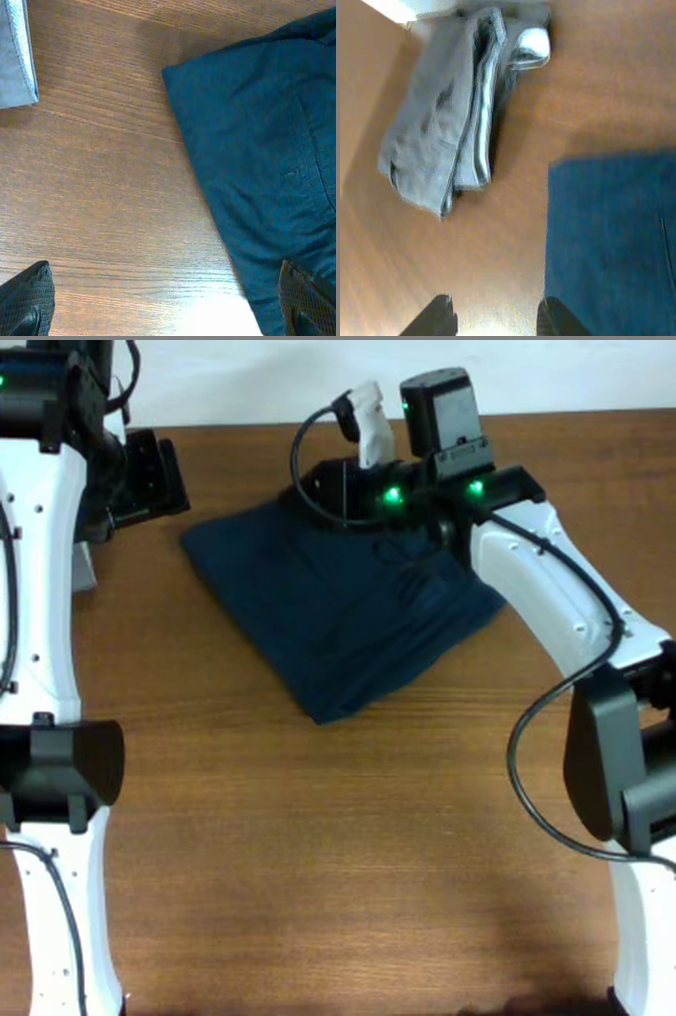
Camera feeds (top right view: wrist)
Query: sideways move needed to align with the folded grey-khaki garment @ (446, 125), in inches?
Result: 2.4 inches left
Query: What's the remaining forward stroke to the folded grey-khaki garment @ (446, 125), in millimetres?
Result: ~338 millimetres
